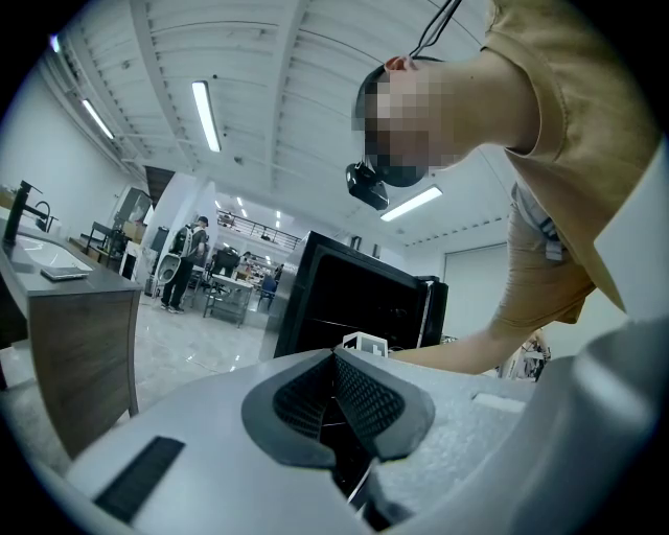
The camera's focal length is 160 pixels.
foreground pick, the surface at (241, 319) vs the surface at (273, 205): surface at (241, 319)
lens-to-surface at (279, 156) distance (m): 2.2
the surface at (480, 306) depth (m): 2.4
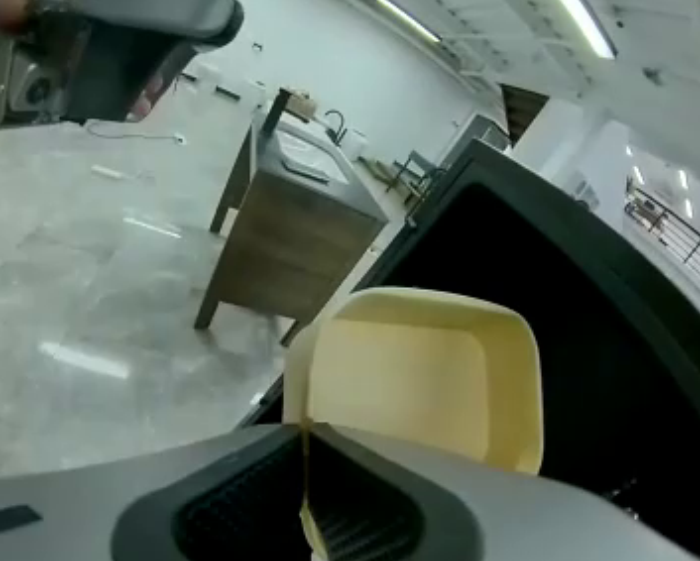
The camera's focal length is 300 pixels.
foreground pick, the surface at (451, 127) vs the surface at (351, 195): surface at (351, 195)
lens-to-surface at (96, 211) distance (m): 1.2
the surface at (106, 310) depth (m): 0.9
